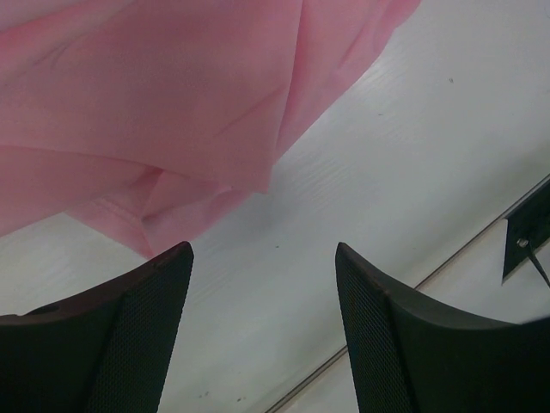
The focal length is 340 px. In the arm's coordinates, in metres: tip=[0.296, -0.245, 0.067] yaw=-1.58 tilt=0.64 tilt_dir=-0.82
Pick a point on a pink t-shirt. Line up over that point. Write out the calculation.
Pink t-shirt: pixel (155, 103)
Where the gripper would land: (216, 198)
Gap right in the picture ≈ -0.027 m
Gap up in the picture ≈ 0.056 m
Picture right, in the arm's axes = (cos(yaw), sin(yaw)) = (cos(-1.58), sin(-1.58)) = (-0.009, -1.000)
Picture up, in the arm's axes = (-sin(yaw), cos(yaw)) = (1.000, -0.009)
Move = gap right * picture right + gap up * picture up = -0.027 * (-0.009, -1.000) + 0.056 * (1.000, -0.009) = (0.056, 0.026) m
Goal = tip + move = (0.296, -0.245) + (0.056, 0.026) = (0.352, -0.219) m
Distance to move = sqrt(0.056^2 + 0.026^2) = 0.062 m
Lined up before moving (within 0.02 m)? 0.062 >= 0.02, so no
